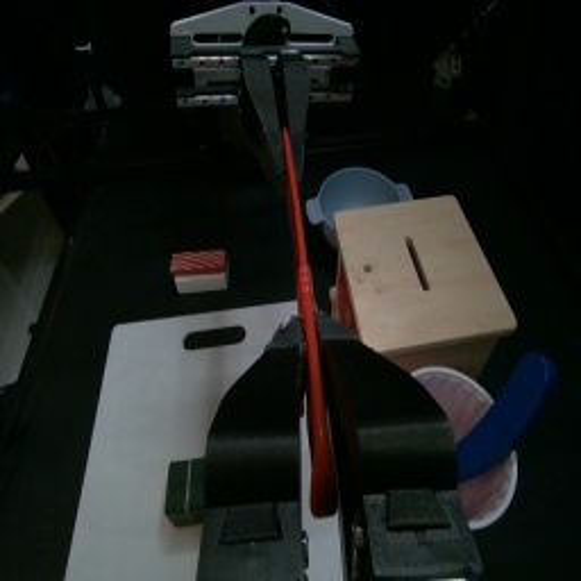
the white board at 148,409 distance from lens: 414 mm
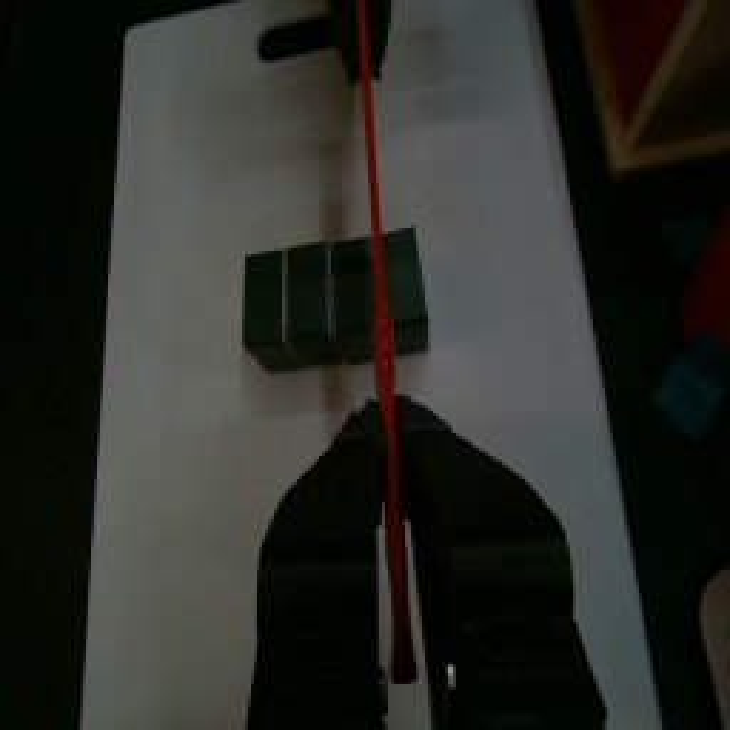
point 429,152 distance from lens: 266 mm
